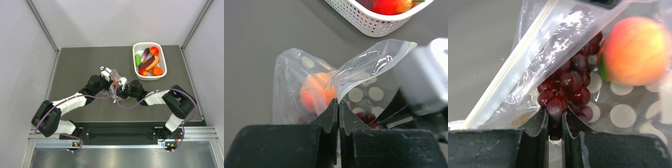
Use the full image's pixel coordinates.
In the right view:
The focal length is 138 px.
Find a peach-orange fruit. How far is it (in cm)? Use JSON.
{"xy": [637, 50], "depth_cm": 13.1}
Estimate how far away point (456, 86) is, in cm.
21.4
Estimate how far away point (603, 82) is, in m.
0.193
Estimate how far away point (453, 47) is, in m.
0.235
